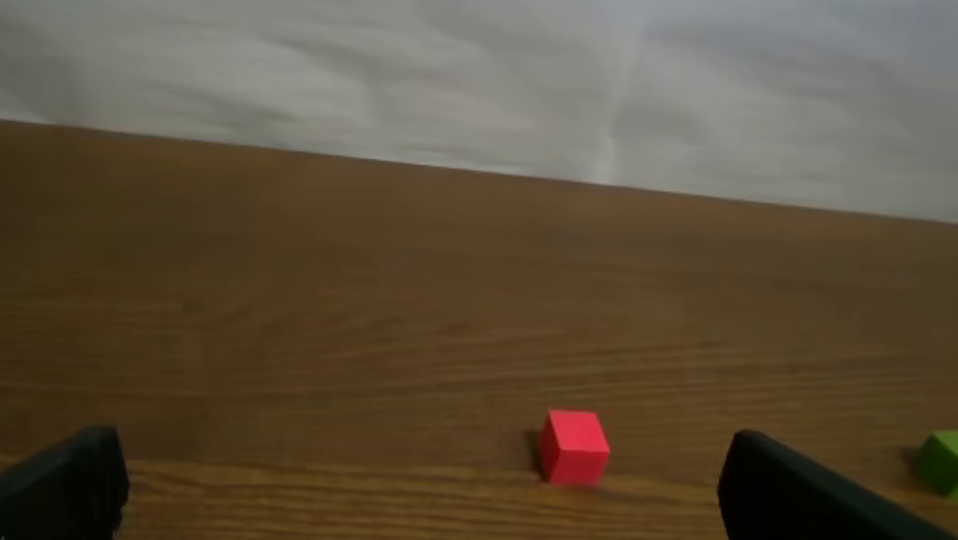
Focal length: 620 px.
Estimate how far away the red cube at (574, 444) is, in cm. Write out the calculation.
True span ≈ 3.5 cm
Edges: (572, 482), (576, 411)
Apparent span = sqrt((576 - 572)^2 + (482 - 411)^2) = 71 px
Distance = focal length * true span / apparent span = 620 * 3.5 / 71 = 30.6 cm
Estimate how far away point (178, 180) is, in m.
0.540
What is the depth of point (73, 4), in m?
0.558
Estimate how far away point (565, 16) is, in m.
0.586
